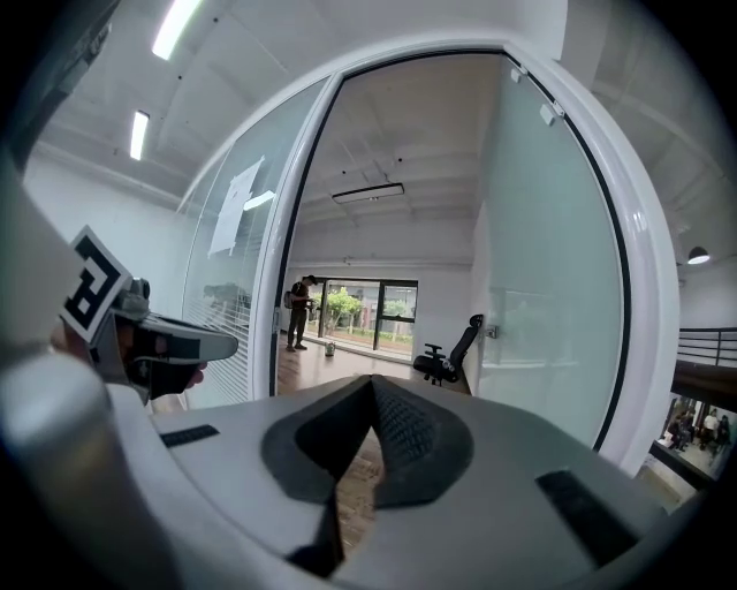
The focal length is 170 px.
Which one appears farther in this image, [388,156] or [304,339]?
[304,339]

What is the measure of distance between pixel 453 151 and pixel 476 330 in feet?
8.163

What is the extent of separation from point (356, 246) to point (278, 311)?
150.03 inches

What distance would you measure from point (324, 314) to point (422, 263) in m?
3.026

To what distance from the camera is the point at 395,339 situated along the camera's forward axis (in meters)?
3.876

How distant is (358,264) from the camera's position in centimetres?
386.7

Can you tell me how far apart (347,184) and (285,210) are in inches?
119.37

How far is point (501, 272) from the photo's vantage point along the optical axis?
88.0 cm

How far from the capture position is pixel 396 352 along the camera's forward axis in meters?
3.820

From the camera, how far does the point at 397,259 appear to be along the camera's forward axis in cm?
338.6

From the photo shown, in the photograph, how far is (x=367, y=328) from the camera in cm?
421.9

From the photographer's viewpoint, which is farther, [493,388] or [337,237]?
[337,237]

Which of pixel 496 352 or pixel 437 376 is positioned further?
pixel 437 376

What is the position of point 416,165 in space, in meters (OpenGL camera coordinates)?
(0.764, 2.016, -2.419)

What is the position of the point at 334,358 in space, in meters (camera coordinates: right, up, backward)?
(-0.689, -1.382, -3.280)

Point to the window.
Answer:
(372, 315)

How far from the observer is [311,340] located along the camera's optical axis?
4.484 m

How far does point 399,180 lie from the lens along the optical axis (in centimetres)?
262.9
